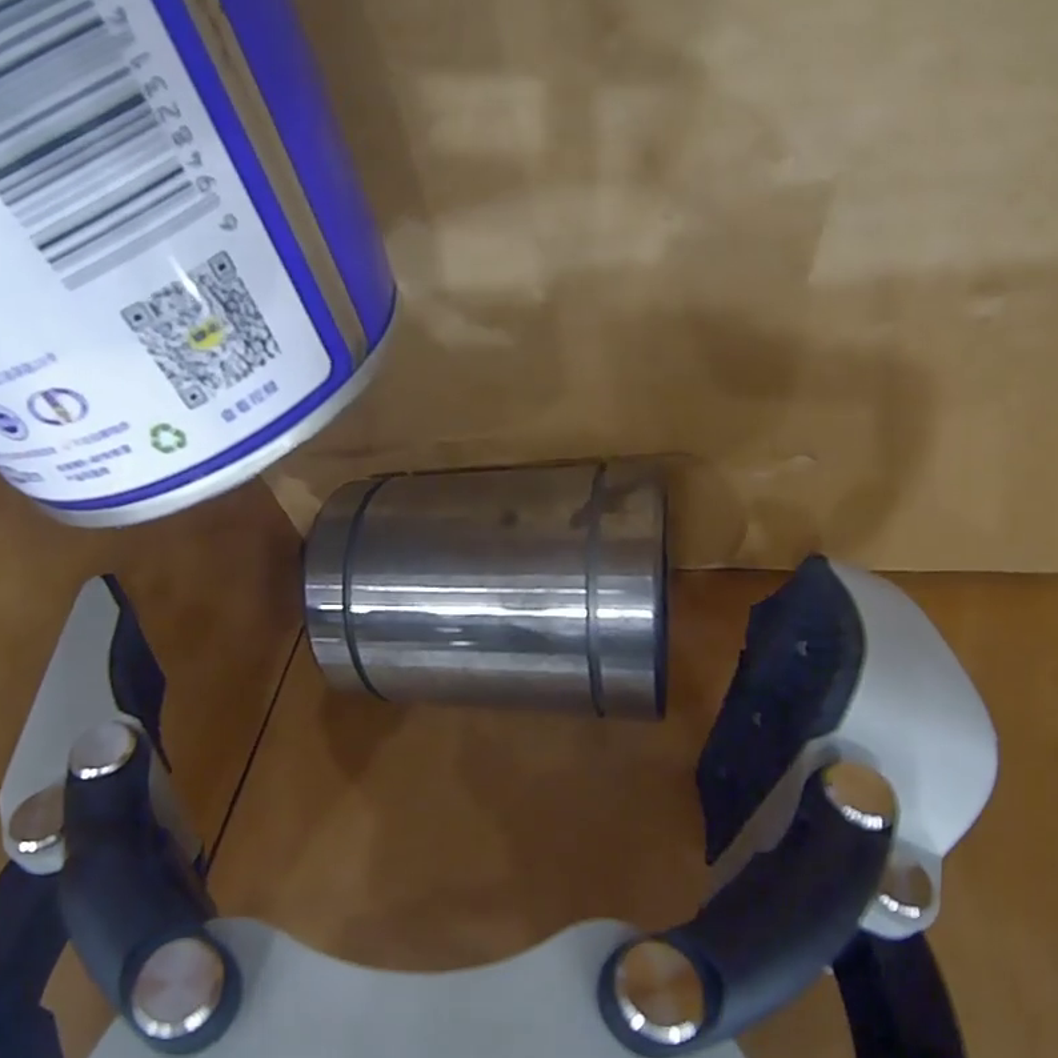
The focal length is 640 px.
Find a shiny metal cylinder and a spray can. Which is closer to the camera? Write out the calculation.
Shiny metal cylinder: pixel (484, 621), depth ~ 12.5 cm
Spray can: pixel (5, 165), depth ~ 5.1 cm
Depths: 5.1 < 12.5
Closer to the camera: spray can
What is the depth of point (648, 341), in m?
0.114
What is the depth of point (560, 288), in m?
0.110
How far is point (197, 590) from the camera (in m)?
0.144
